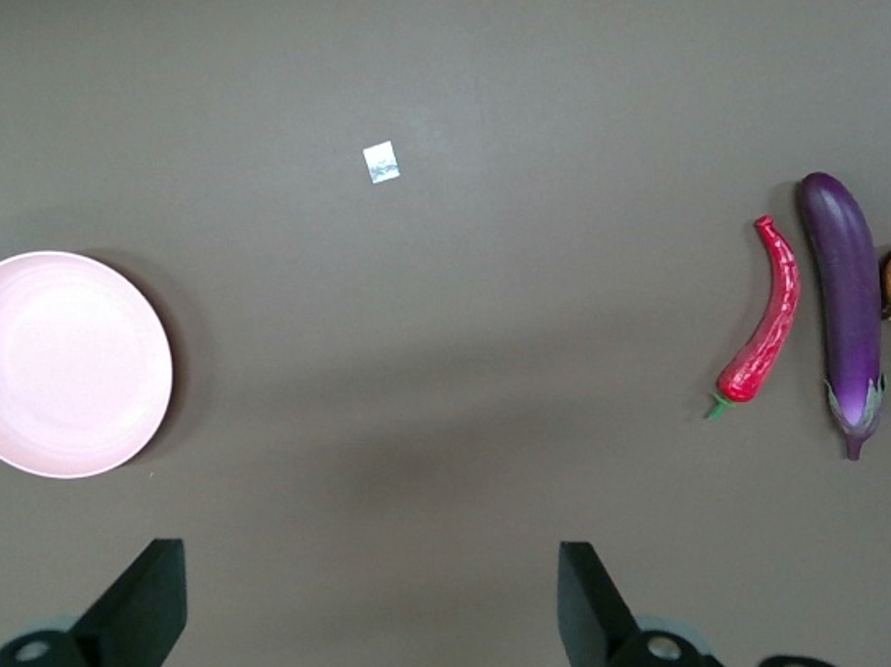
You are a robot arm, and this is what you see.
**Question:** Cropping away the lower part of the picture bit by bit, which of the red chili pepper at (x=741, y=381) or the eggplant is the last to remain?
**Answer:** The eggplant.

**Question:** Sorting by position in the frame with the highest in the image listed first, which of the eggplant or the red chili pepper at (x=741, y=381) comes first?
**Answer:** The eggplant.

**Question:** Between saying the eggplant is on the photo's right and saying it is on the photo's left, which is the mistake, the first or the second?
**Answer:** The second.

**Question:** If you pull the eggplant toward the centre of the photo, on which side of it are you, left or right?
**Answer:** Left.

